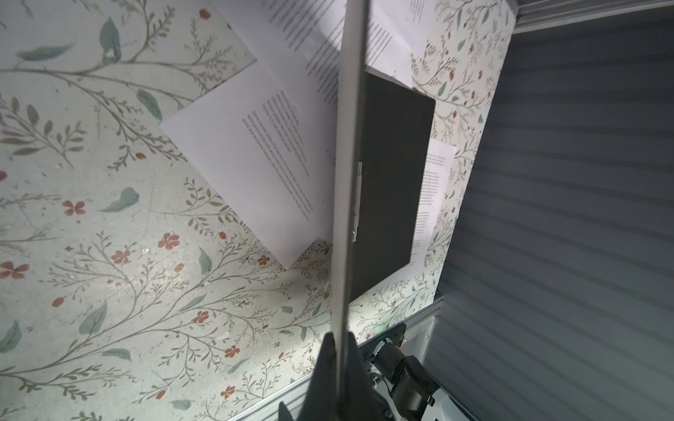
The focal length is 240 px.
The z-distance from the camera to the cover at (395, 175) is 40.8 centimeters.
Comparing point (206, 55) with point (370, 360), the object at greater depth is point (370, 360).
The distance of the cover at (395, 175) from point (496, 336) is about 56.2 centimeters.
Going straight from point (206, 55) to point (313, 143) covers 13.3 centimeters.
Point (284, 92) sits 25.6 centimeters from the camera.
